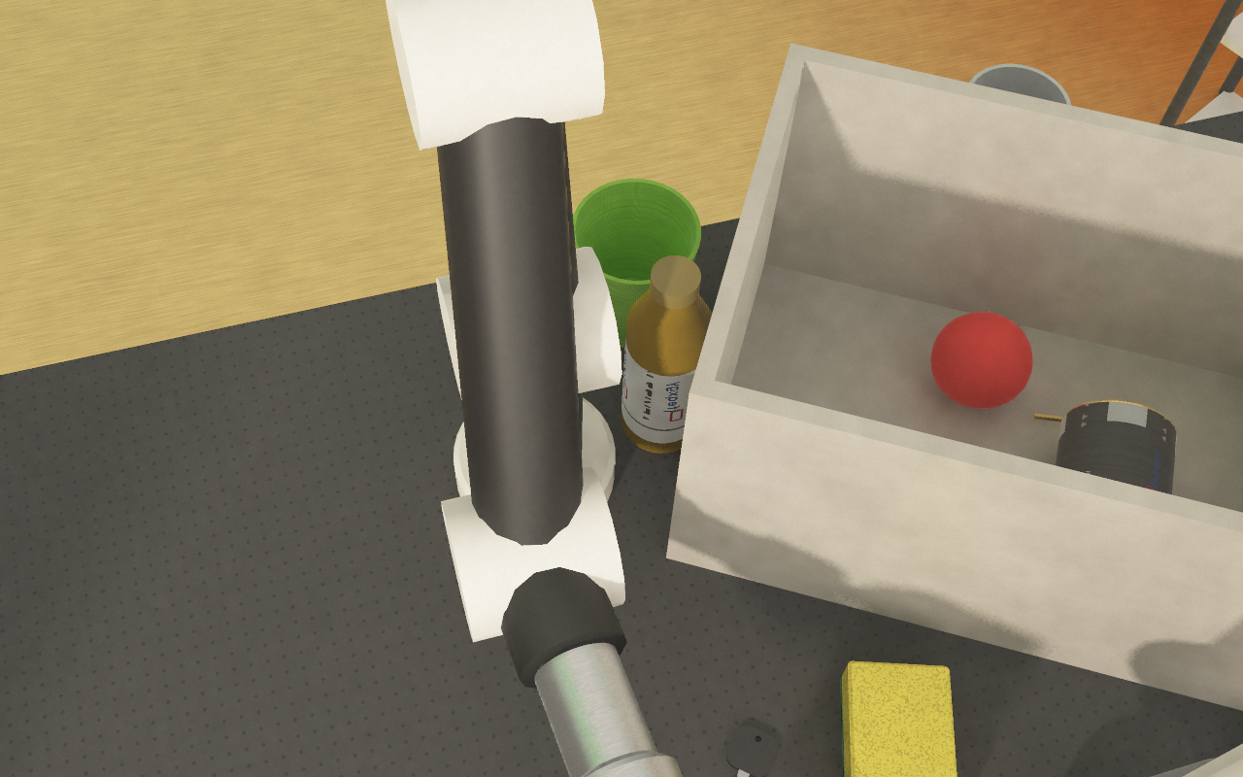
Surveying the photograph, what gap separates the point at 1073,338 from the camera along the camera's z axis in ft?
3.414

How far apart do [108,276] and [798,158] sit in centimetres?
135.1

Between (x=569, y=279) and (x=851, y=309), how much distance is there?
0.367 m

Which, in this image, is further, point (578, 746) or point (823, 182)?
point (823, 182)

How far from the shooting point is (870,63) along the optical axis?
2.882 feet

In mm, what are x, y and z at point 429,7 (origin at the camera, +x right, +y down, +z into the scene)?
(-86, -172, 644)

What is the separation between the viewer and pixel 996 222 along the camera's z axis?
95.7 centimetres

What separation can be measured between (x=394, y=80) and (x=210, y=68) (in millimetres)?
286

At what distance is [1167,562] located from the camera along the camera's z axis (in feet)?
2.537

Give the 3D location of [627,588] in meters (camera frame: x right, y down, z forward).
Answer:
(0.004, 0.131, 0.937)

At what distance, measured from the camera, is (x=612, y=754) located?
2.410 feet

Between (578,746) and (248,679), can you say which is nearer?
(578,746)

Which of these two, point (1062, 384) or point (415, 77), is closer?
point (415, 77)

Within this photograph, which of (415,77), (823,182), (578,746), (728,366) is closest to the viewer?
(415,77)

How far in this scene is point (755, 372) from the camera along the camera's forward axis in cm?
101.8

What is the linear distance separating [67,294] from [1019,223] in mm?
1473

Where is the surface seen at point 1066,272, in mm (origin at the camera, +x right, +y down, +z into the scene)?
(306, -80, 981)

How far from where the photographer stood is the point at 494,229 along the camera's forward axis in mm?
697

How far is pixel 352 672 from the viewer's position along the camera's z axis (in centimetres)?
90.3

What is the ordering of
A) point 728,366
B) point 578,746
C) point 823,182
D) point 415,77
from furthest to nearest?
point 823,182 > point 728,366 > point 578,746 > point 415,77

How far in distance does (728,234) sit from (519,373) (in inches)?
15.29

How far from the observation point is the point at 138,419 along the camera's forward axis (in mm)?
989

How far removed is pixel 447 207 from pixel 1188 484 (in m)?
0.571
